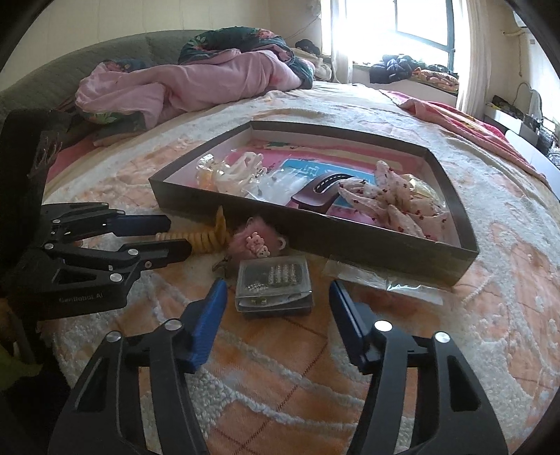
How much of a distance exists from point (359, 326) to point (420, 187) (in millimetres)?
172

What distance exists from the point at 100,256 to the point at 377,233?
165 millimetres

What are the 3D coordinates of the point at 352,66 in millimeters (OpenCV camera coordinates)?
(935, -2027, 1970)

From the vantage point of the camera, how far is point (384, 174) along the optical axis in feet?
0.603

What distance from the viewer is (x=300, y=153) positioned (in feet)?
0.990

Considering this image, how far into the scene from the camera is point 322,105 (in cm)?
60.0

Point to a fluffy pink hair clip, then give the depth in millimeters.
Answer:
(257, 241), 134 millimeters

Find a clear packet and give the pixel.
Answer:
(378, 278)

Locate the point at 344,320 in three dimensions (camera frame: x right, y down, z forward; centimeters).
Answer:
(3.0, 4.0, 8.6)

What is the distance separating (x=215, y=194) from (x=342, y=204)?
10.7 cm

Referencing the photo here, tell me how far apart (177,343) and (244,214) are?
10.9 centimetres

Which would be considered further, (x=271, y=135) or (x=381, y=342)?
(x=271, y=135)

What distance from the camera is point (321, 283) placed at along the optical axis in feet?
0.455

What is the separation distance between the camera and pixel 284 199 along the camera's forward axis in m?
0.191

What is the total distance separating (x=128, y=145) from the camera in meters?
0.453

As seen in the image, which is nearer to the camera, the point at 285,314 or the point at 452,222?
the point at 285,314

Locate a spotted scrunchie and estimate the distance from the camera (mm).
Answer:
(395, 199), 168 mm

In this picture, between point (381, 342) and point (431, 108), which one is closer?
point (381, 342)

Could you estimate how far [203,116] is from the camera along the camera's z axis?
0.571 meters

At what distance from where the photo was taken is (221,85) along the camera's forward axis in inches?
25.10

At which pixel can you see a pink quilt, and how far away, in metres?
[182, 83], 0.562 metres
